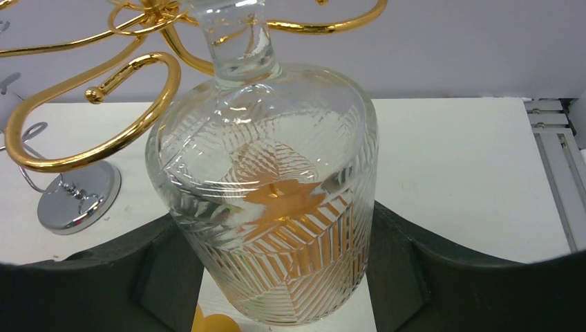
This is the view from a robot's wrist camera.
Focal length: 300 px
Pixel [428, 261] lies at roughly 7.5 cm from the camera.
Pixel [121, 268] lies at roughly 6.8 cm from the camera.
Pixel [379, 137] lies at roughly 48.1 cm from the camera.
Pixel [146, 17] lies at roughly 17.2 cm from the camera.
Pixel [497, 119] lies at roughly 45.4 cm from the camera.
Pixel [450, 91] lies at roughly 50.4 cm from the camera.
